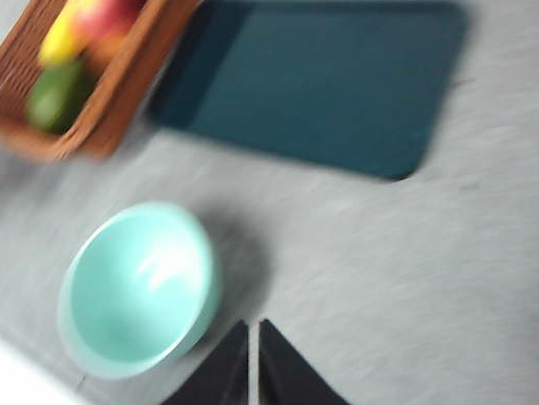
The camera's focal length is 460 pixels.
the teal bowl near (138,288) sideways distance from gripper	9.3 centimetres to the left.
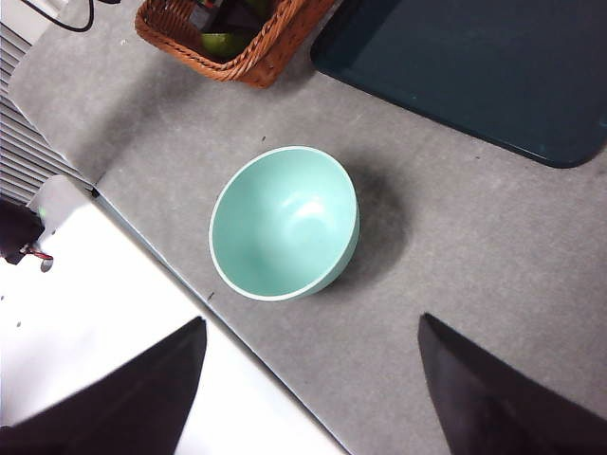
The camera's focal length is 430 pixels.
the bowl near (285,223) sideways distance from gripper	2.2 centimetres to the left.
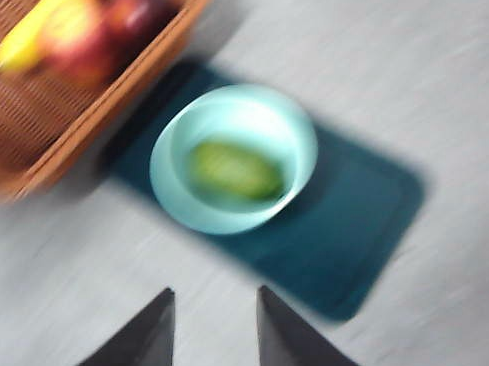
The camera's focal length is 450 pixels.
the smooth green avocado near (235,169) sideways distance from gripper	1.6 centimetres to the right.
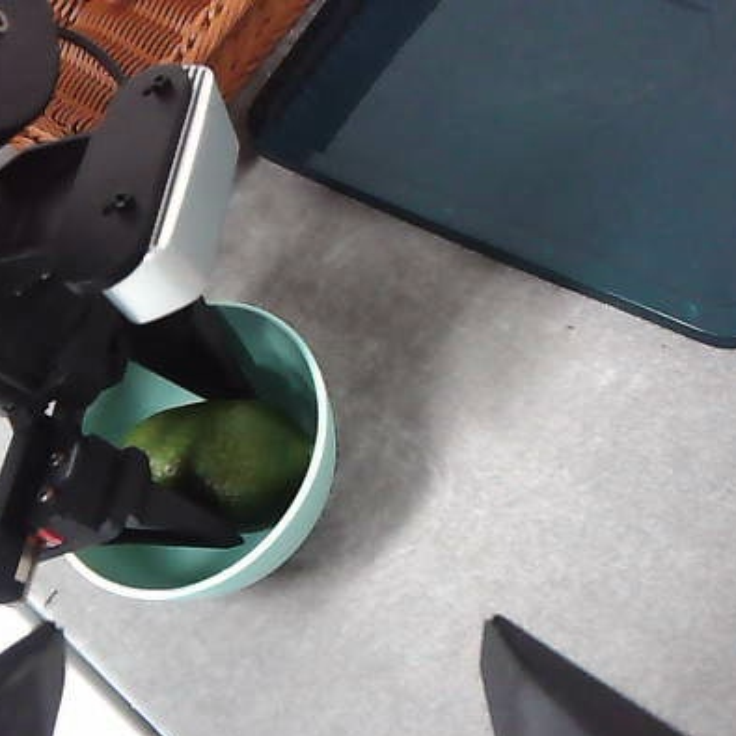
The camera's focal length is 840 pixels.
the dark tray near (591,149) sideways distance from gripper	13.3 centimetres to the right.
